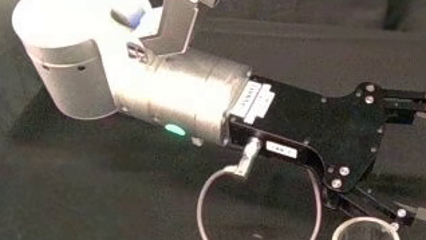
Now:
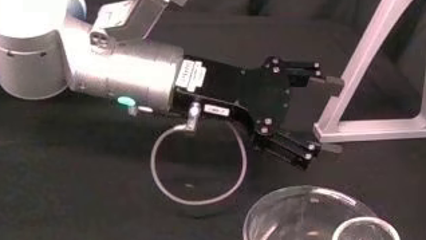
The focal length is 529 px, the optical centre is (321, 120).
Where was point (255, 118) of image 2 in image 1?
[327, 165]
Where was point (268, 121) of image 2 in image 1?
[344, 170]
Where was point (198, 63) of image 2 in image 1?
[266, 87]
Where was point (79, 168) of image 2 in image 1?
[141, 199]
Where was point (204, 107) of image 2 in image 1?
[265, 145]
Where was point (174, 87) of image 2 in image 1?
[228, 117]
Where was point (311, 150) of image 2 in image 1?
[401, 218]
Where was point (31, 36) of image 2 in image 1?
[63, 46]
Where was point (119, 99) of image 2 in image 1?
[167, 127]
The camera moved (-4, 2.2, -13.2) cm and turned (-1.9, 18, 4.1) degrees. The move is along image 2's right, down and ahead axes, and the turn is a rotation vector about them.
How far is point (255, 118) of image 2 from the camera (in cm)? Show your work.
Match in image 1: (327, 165)
Lens distortion: small
Corrected for the turn = (327, 165) rotated by (1.9, -18, -4.1) degrees = (159, 155)
Disparity in x = 159 - 255 = -96 px
Pixels from centre = 159 - 321 = -162 px
Depth = (focal length · move right - pixels from centre · move ahead) / disparity = (529 · (-4) - (-162) · (-13.2)) / (-96) = (-2116 - 2138.4) / (-96) = -4254.4 / (-96) = 44.3 cm
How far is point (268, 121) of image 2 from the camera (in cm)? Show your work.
Match in image 1: (344, 170)
Lens distortion: small
Corrected for the turn = (344, 170) rotated by (1.9, -18, -4.1) degrees = (178, 158)
Disparity in x = 178 - 268 = -90 px
Pixels from centre = 178 - 321 = -143 px
Depth = (focal length · move right - pixels from centre · move ahead) / disparity = (529 · (-4) - (-143) · (-13.2)) / (-90) = (-2116 - 1887.6) / (-90) = -4003.6 / (-90) = 44.5 cm
